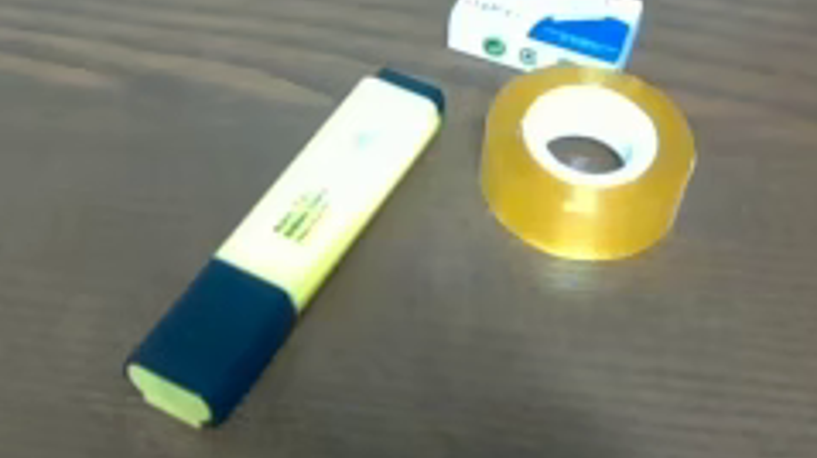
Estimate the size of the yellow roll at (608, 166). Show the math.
Actual size ≈ 5.4 cm
Opposite edges: (483, 151), (690, 177)
Apparent size = sqrt((690 - 483)^2 + (177 - 151)^2) = 209 px
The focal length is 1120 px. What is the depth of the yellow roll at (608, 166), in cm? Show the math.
Distance from the camera = focal length * actual size / apparent size = 1120 * 5.4 / 209 = 28.9 cm
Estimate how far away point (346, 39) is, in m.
0.342
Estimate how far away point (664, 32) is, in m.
0.354
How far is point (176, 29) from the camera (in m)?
0.340
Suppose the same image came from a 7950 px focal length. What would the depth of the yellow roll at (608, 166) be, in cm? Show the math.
Distance from the camera = focal length * actual size / apparent size = 7950 * 5.4 / 209 = 205.4 cm
